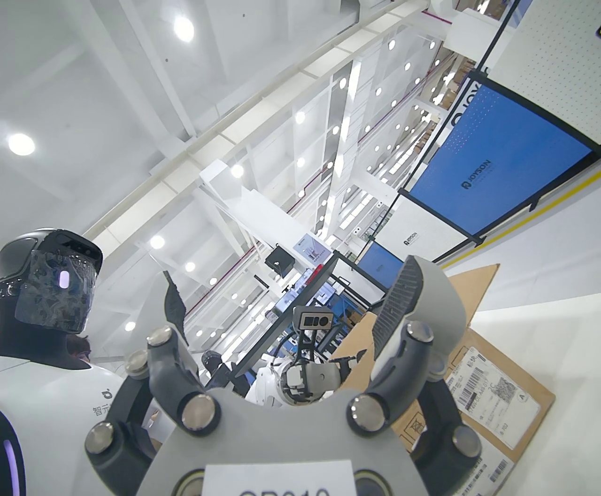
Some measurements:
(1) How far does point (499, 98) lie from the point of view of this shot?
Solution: 1.62 metres
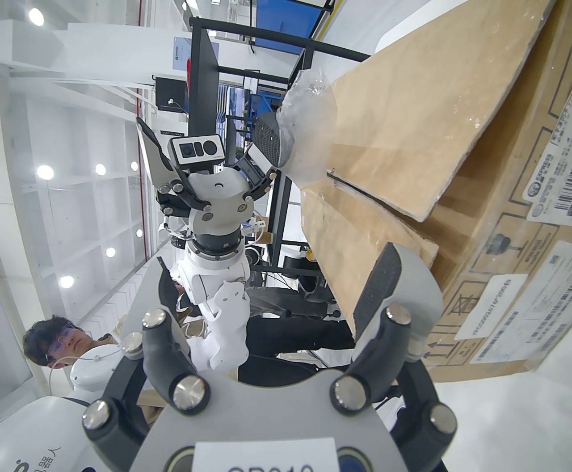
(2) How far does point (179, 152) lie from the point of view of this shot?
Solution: 0.26 metres
